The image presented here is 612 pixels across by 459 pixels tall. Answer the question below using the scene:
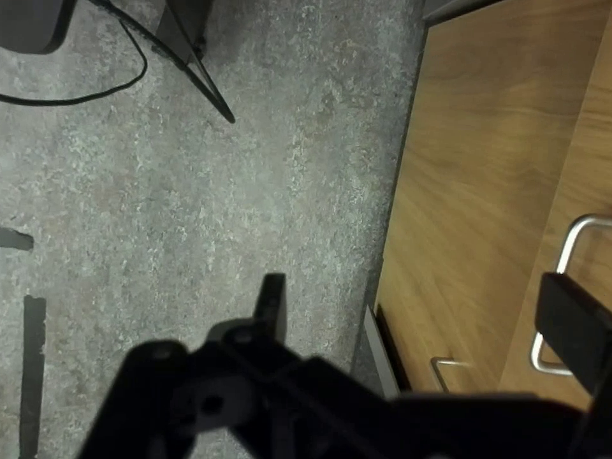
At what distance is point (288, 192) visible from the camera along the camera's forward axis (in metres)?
1.084

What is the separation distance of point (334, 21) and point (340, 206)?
0.401 m

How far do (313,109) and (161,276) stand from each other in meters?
0.534

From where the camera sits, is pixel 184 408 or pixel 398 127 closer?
pixel 184 408

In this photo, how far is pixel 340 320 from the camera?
3.925 feet

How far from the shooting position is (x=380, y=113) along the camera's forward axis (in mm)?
1032

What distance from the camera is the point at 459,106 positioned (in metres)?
0.651

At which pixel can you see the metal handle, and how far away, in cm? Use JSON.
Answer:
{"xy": [567, 250], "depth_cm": 29.3}

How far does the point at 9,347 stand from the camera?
3.860 feet

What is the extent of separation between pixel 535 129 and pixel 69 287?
1.070 m

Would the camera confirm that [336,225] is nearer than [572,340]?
No

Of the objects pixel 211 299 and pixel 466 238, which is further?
pixel 211 299

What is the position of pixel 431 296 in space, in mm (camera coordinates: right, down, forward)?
(184, 98, 678)

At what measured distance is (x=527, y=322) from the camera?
0.385 m

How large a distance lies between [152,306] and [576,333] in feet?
3.722

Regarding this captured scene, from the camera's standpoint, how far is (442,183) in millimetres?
682

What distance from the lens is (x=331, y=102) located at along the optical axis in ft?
3.346

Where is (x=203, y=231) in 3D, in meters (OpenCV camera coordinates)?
(-0.241, 0.004, 1.103)
